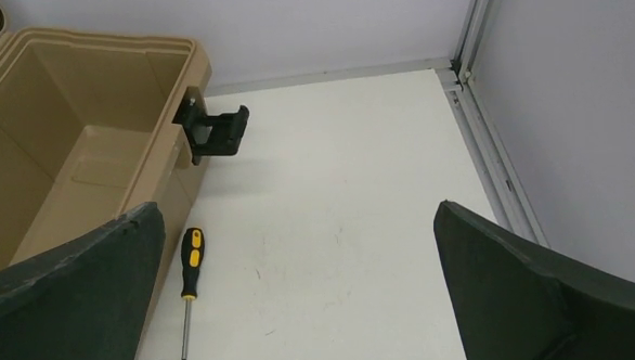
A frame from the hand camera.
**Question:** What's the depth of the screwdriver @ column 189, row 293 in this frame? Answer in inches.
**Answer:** Approx. 20.4 inches

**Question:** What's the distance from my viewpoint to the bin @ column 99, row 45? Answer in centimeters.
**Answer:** Approx. 52.4 centimeters

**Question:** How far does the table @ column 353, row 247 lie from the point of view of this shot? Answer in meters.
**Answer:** Approx. 0.560 meters

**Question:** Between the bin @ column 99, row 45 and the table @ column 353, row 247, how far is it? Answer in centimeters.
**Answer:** Approx. 37.9 centimeters

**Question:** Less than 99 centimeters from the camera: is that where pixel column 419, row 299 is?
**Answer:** Yes

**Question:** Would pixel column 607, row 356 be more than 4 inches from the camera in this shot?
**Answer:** No

